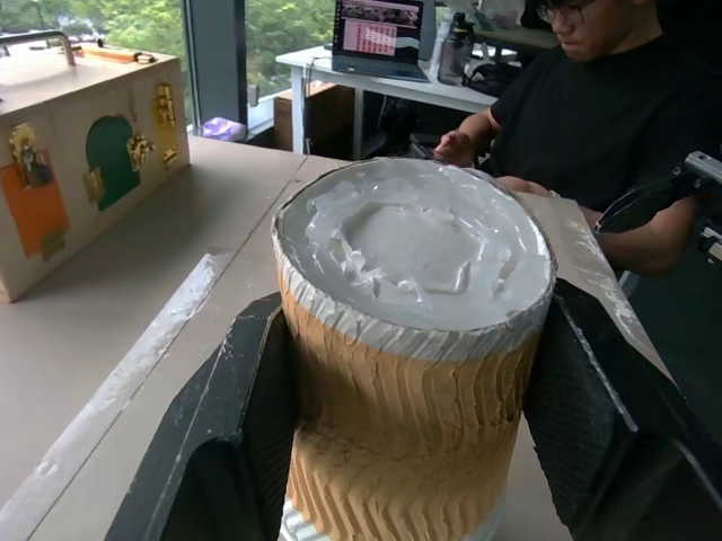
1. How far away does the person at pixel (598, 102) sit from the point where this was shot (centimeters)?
83.6 centimeters
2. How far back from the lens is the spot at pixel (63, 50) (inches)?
16.3 inches
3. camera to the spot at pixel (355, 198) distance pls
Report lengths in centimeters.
9.3 centimeters
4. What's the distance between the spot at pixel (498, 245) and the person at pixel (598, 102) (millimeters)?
920 millimeters
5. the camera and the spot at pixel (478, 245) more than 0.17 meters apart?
no
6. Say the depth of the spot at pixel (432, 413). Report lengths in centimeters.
7.1 centimeters
